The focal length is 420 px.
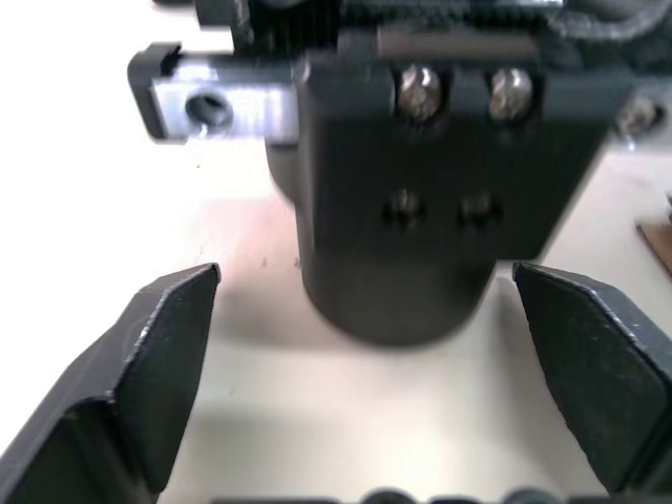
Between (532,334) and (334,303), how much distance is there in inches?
1.84

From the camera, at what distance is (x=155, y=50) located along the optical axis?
64 mm

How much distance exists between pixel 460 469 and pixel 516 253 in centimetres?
4.3

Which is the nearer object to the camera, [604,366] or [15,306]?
[604,366]

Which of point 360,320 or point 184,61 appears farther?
point 360,320

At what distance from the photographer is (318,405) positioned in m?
0.09

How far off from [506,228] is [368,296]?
0.098 ft

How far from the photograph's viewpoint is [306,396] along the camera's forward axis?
8.8 centimetres

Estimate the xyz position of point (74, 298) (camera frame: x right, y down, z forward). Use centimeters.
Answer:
(-6.8, 1.3, 10.6)

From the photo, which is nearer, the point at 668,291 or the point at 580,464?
the point at 580,464

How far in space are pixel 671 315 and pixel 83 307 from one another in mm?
146

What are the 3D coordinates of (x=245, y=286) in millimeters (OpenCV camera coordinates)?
(-24, 9, 107)

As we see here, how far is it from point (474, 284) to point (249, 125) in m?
0.05

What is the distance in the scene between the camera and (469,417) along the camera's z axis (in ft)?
0.28

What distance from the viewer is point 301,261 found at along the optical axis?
0.10m

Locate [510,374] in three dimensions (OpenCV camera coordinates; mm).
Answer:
(38, 27, 90)

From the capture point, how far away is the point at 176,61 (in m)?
0.06

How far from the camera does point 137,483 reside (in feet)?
0.20

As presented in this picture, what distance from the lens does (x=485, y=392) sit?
0.09 m

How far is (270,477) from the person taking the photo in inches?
3.01

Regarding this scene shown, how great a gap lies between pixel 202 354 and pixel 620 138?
8.8 centimetres
